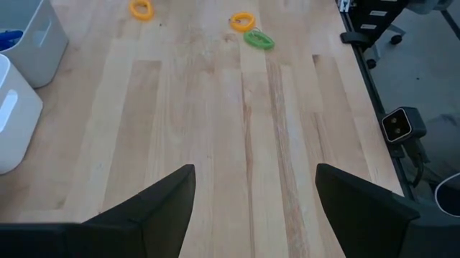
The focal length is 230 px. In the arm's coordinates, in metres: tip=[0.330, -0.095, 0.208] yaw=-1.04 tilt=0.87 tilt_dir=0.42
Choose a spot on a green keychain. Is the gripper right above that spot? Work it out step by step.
Green keychain: at (257, 39)
Spot straight below the gripper: (218, 229)
Offset right in the image: about 0.063 m
Offset up in the image: about 0.338 m
Image right, in the arm's axes = (cos(yaw), sin(yaw)) = (cos(-1.04), sin(-1.04)) = (0.506, -0.862)
Image up, in the arm's axes = (-sin(yaw), cos(yaw)) = (0.862, 0.506)
Move = offset right * image right + offset up * image up = 0.063 * (0.506, -0.862) + 0.338 * (0.862, 0.506) = (0.323, 0.117) m
Target = tip + move = (0.330, -0.095) + (0.323, 0.117) = (0.653, 0.022) m
Length of the move = sqrt(0.323^2 + 0.117^2) = 0.344 m
Lined up (within 0.02 m)? 0.344 >= 0.02, so no
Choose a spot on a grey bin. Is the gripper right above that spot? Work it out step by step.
Grey bin: at (40, 67)
Spot straight below the gripper: (218, 229)
Offset right in the image: about -0.270 m
Offset up in the image: about 0.210 m
Image right, in the arm's axes = (cos(yaw), sin(yaw)) = (cos(-1.04), sin(-1.04)) = (0.506, -0.862)
Image up, in the arm's axes = (-sin(yaw), cos(yaw)) = (0.862, 0.506)
Move = offset right * image right + offset up * image up = -0.270 * (0.506, -0.862) + 0.210 * (0.862, 0.506) = (0.044, 0.339) m
Target = tip + move = (0.330, -0.095) + (0.044, 0.339) = (0.374, 0.244) m
Length of the move = sqrt(0.044^2 + 0.339^2) = 0.342 m
Lined up (within 0.02 m)? 0.342 >= 0.02, so no
